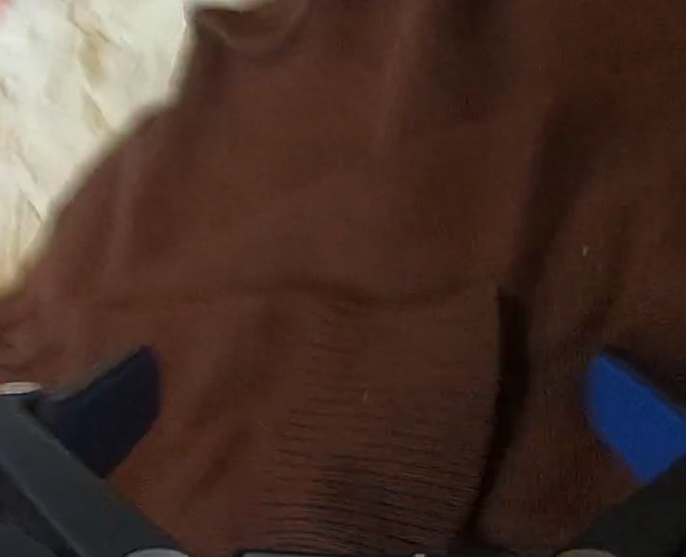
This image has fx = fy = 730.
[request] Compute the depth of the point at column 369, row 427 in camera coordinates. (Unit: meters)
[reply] 0.182m
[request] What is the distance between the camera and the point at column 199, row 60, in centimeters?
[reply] 30.6cm
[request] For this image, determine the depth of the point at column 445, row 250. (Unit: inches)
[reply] 7.3in
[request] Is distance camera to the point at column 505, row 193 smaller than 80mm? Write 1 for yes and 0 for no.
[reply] 0
